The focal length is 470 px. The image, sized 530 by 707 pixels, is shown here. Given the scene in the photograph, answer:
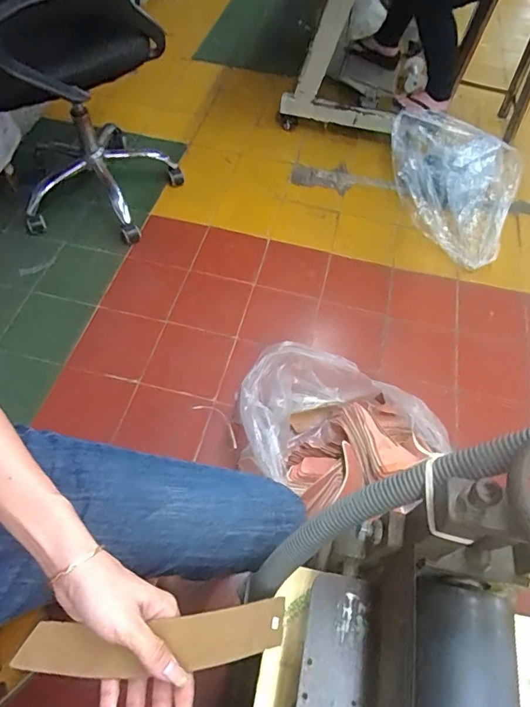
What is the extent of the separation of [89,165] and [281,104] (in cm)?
69.2

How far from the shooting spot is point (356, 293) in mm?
1340

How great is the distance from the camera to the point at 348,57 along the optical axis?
1725 millimetres

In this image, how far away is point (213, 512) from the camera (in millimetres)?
485

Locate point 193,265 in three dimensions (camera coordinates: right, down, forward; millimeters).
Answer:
(-208, -258, 1361)

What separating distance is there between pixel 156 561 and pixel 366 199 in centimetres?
137.4

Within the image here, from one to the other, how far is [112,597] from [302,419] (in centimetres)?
77.3

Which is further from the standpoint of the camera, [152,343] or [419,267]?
[419,267]

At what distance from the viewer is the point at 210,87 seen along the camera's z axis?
176.0cm

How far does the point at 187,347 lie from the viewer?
122.7 cm

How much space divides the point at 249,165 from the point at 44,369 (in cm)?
89.6

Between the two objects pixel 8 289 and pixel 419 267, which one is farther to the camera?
pixel 419 267

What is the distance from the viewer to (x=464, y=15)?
1.309 m

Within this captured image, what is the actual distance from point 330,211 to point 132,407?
882 mm

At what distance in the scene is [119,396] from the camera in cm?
116.4

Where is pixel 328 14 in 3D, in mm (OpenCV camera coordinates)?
(237, -1275, 1751)

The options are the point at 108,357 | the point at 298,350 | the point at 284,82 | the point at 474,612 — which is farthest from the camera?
the point at 284,82

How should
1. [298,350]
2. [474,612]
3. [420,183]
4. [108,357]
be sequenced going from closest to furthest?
[474,612] < [298,350] < [108,357] < [420,183]

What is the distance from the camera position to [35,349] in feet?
3.900

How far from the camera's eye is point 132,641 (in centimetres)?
33.2

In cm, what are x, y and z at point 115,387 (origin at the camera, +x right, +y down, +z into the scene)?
(-37.4, 8.6, 116.8)

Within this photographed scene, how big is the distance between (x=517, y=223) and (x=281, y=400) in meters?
1.006

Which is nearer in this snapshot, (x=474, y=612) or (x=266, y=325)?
(x=474, y=612)
